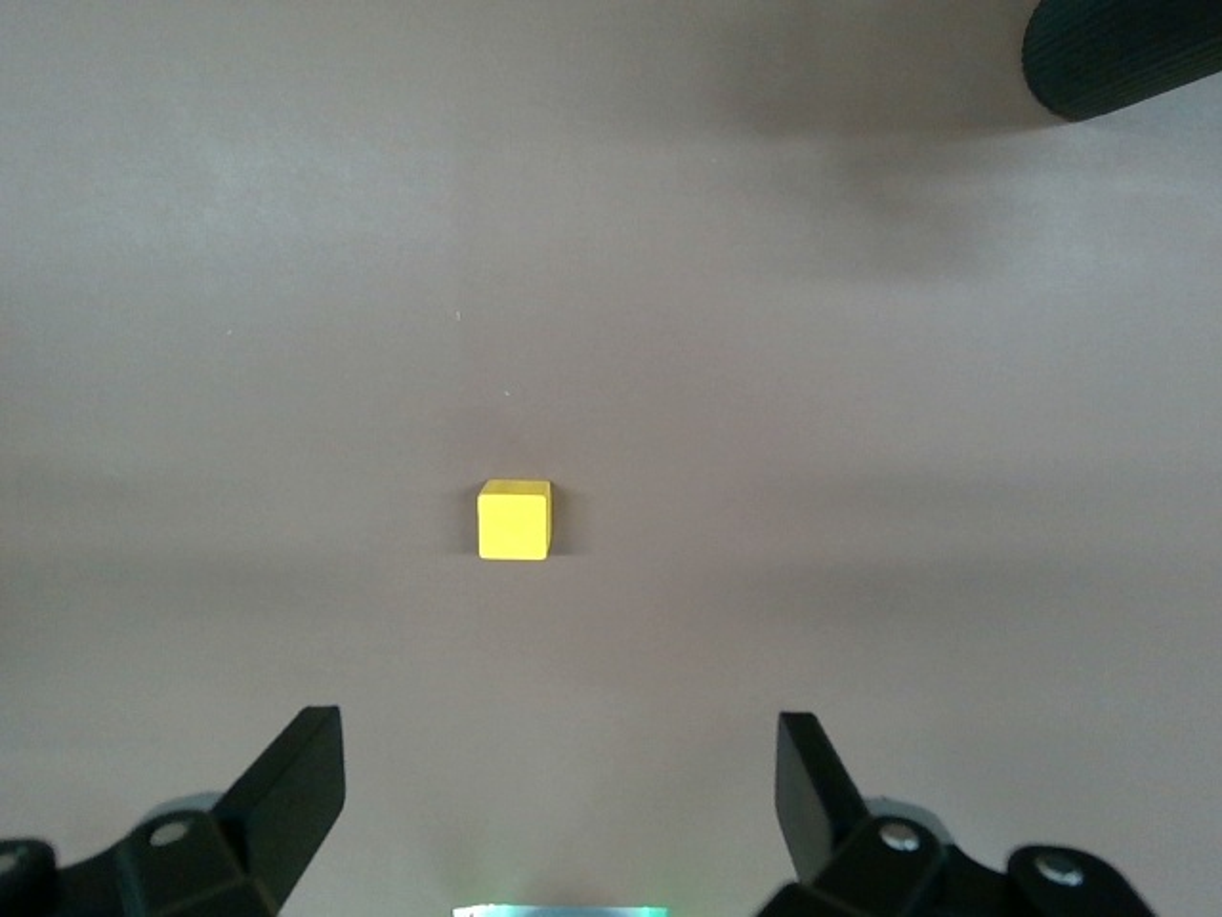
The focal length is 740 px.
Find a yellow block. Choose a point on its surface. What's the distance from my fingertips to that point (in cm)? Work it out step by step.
Where the fingertips would meet: at (567, 730), depth ≈ 16.4 cm
Yellow block: at (516, 507), depth ≈ 53.6 cm
Forward = object depth − fingertip depth = 53.6 − 16.4 = 37.2 cm
Right of the fingertips ≈ -6.1 cm
Down from the fingertips ≈ -2.7 cm
Straight-line distance = √(forward² + right² + down²) = √(37.2² + (-6.1)² + (-2.7)²) = 37.8 cm
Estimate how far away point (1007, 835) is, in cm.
65.8
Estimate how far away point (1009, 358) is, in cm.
56.9
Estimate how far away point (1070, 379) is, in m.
0.573
